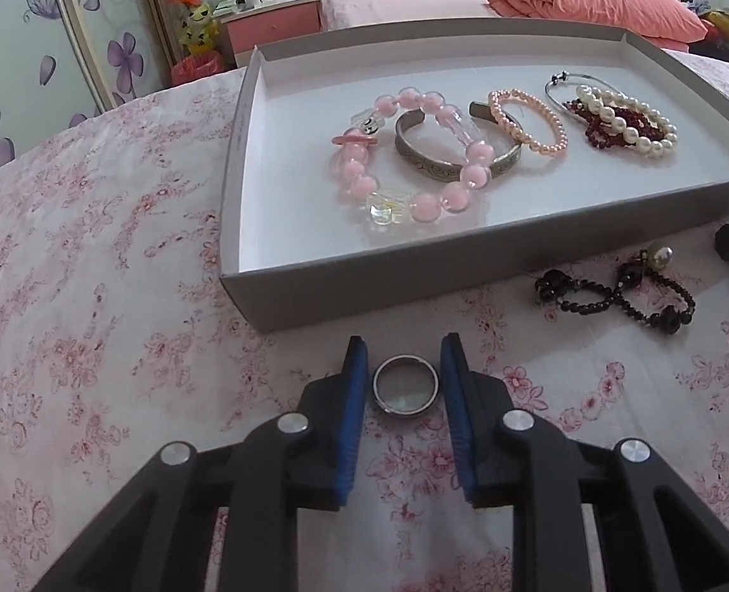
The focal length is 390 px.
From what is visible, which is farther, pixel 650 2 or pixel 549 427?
pixel 650 2

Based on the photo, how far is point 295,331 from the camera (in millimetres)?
141

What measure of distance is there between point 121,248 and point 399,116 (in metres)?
0.17

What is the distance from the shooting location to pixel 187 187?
0.20 metres

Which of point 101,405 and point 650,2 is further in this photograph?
point 650,2

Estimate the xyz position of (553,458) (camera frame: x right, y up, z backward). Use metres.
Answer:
(0.036, -0.033, -0.065)

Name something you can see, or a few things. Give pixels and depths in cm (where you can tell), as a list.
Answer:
- silver ring (406,388)
- pink floral cloth (89,349): 14.4 cm
- pearl (615,295): 12.7 cm
- silver cuff (432,162): 17.0 cm
- pink nightstand (273,19): 142.2 cm
- grey tray (254,197): 17.6 cm

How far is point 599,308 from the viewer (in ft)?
0.42

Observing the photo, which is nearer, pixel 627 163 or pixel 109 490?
pixel 109 490

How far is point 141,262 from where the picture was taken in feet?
0.55

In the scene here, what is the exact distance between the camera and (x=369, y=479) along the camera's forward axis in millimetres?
110

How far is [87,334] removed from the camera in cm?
14.9

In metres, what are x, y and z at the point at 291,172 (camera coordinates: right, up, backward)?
(-0.038, 0.062, -0.190)

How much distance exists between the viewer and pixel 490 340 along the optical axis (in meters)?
0.13

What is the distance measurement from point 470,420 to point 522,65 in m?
0.27

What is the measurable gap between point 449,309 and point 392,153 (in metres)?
0.10

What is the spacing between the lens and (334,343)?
137mm

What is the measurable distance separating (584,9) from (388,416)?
1.23 metres
